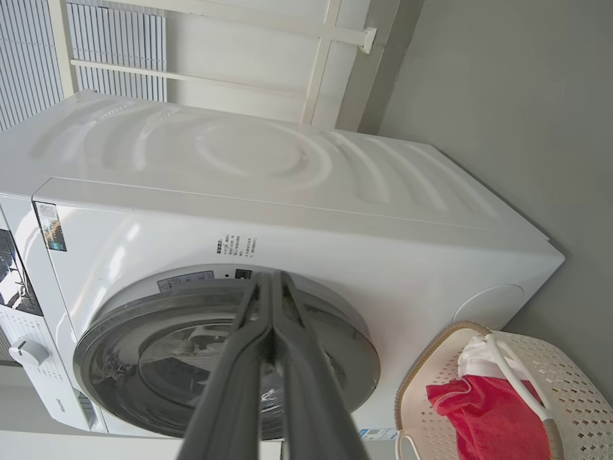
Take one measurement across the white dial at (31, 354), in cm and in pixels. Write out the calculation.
Physical size ≈ 5.6 cm
Endpoints: (13, 343), (43, 361)
Apparent size = √((43 − 13)² + (361 − 343)²) = 35 px
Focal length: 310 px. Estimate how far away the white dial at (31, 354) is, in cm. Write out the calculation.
Distance = focal length × physical size ÷ apparent size = 310 × 5.6 ÷ 35 = 49.6 cm
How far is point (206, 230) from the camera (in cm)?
38.2
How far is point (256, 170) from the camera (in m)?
0.490
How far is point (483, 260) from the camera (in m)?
0.410
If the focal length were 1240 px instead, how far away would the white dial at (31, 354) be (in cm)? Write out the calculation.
Distance = focal length × physical size ÷ apparent size = 1240 × 5.6 ÷ 35 = 198.4 cm
